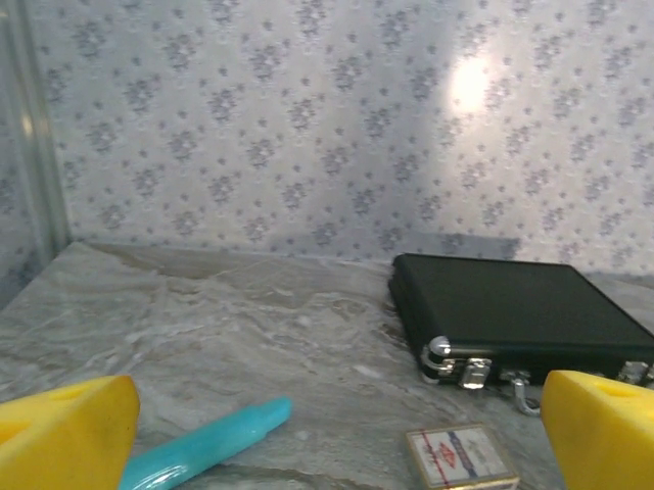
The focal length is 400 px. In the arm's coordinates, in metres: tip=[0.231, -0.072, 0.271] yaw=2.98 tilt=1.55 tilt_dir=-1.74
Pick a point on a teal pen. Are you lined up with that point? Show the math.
Teal pen: at (161, 469)
Going straight down, the gripper lands: below the image
Error right in the image ~ -0.100 m
Error up in the image ~ 0.123 m
Image right, in the arm's axes = (cos(yaw), sin(yaw)) = (cos(2.98), sin(2.98)) = (-0.987, 0.161)
Image up, in the arm's axes = (-sin(yaw), cos(yaw)) = (-0.161, -0.987)
Move = error right * image right + error up * image up = -0.100 * (-0.987, 0.161) + 0.123 * (-0.161, -0.987) = (0.079, -0.138) m
Goal = tip + move = (0.231, -0.072) + (0.079, -0.138) = (0.310, -0.210) m
Distance to move = sqrt(0.079**2 + (-0.138)**2) = 0.159 m
Lined up (within 0.02 m)? 0.159 >= 0.02, so no
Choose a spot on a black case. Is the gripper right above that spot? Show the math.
Black case: at (484, 321)
Going straight down, the gripper lands: below the image
Error right in the image ~ 0.203 m
Error up in the image ~ 0.311 m
Image right, in the arm's axes = (cos(yaw), sin(yaw)) = (cos(2.98), sin(2.98)) = (-0.987, 0.161)
Image up, in the arm's axes = (-sin(yaw), cos(yaw)) = (-0.161, -0.987)
Move = error right * image right + error up * image up = 0.203 * (-0.987, 0.161) + 0.311 * (-0.161, -0.987) = (-0.250, -0.274) m
Goal = tip + move = (0.231, -0.072) + (-0.250, -0.274) = (-0.019, -0.346) m
Distance to move = sqrt((-0.250)**2 + (-0.274)**2) = 0.371 m
Lined up (within 0.02 m)? 0.371 >= 0.02, so no
